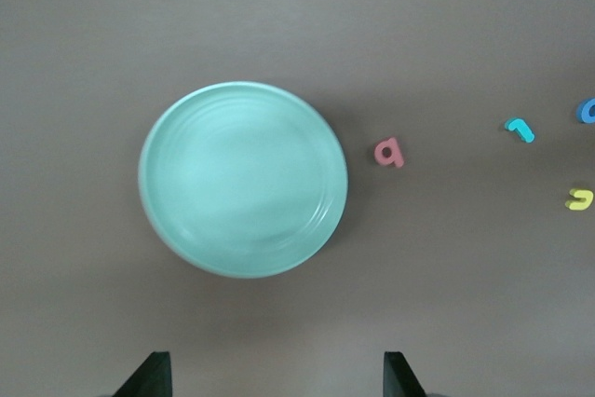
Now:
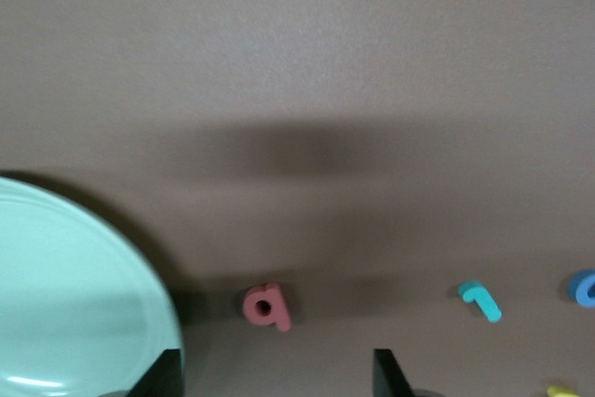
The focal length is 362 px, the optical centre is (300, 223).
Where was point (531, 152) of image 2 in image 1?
[544, 22]
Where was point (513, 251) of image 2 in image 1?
[538, 92]
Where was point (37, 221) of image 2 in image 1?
[255, 112]
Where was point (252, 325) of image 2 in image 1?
[380, 165]
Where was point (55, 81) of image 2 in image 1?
[262, 24]
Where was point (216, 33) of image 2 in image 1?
out of view
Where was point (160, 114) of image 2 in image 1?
[321, 34]
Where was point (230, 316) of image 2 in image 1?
[364, 163]
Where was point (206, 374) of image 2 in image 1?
[350, 207]
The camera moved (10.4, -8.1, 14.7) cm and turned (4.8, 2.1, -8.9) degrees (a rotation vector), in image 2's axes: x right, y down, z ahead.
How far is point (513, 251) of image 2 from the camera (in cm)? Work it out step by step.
Same point in image 1: (538, 92)
Lens distortion: small
Without the rotation = (538, 92) rotated by (-4.8, -2.1, 8.9) degrees = (529, 163)
Parallax in y = 163 - 251 = -88 px
Pixels from centre = 163 - 223 = -60 px
Depth = (focal length * move down - pixels from centre * move ahead) / parallax = (362 * (-8.1) - (-60) * 14.7) / (-88) = (-2932.2 - (-882)) / (-88) = -2050.2 / (-88) = 23.3 cm
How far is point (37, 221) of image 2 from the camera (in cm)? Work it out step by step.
Same point in image 1: (255, 112)
Lens distortion: small
Without the rotation = (255, 112) rotated by (-4.8, -2.1, 8.9) degrees = (258, 137)
Parallax in x = 258 - 37 = 221 px
Pixels from centre = 258 - 300 = -42 px
Depth = (focal length * move right - pixels from centre * move ahead) / parallax = (362 * 10.4 - (-42) * 14.7) / 221 = (3764.8 - (-617.4)) / 221 = 4382.2 / 221 = 19.8 cm
